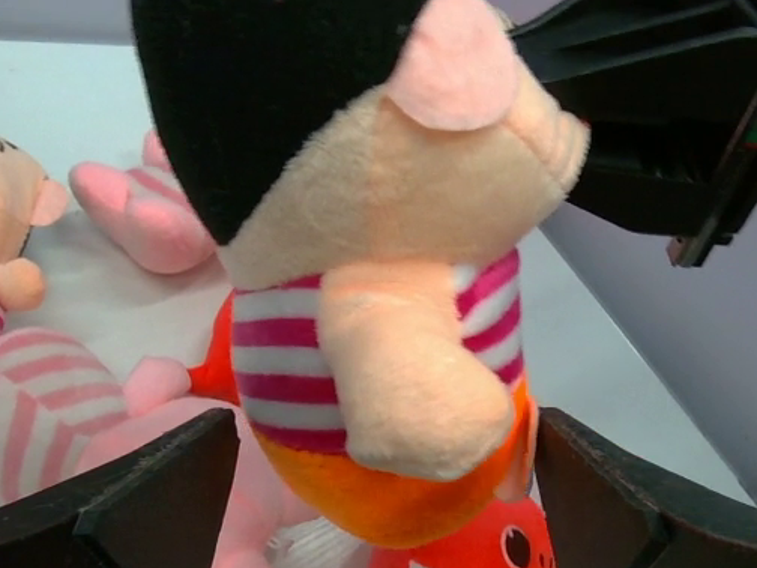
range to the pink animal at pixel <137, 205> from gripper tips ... 11.6in
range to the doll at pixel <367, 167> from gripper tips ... 2.7in
